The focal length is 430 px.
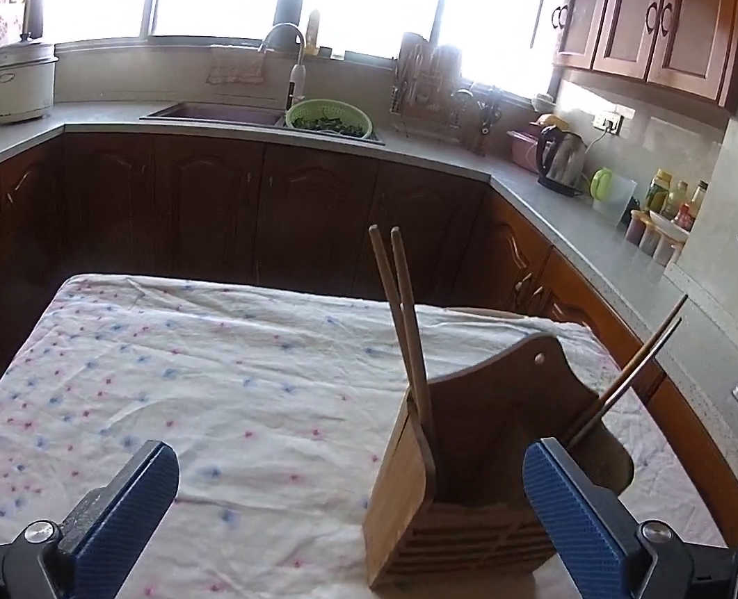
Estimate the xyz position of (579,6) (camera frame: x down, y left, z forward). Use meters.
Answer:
(-1.117, -0.808, 1.202)

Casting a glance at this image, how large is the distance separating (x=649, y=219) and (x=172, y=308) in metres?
1.188

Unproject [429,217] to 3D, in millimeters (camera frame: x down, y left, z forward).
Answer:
(-273, -201, 1397)

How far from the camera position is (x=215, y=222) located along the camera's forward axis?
4.393 ft

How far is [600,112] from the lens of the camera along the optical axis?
5.010ft

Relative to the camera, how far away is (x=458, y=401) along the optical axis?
0.244 metres

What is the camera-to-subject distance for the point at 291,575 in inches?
9.86

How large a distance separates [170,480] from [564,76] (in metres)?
2.296

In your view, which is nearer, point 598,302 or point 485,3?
point 598,302

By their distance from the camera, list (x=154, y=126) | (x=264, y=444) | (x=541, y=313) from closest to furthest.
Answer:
(x=264, y=444) → (x=541, y=313) → (x=154, y=126)

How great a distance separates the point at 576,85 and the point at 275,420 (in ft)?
6.771

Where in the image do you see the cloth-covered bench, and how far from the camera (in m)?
(173, 394), 0.366 m

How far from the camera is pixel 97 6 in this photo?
1411mm

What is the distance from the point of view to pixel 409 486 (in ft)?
0.695

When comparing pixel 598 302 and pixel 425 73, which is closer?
pixel 598 302

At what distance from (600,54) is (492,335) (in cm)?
119.7

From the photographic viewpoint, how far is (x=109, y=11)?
1443mm

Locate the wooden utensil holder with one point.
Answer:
(458, 491)

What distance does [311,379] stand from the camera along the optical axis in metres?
0.431
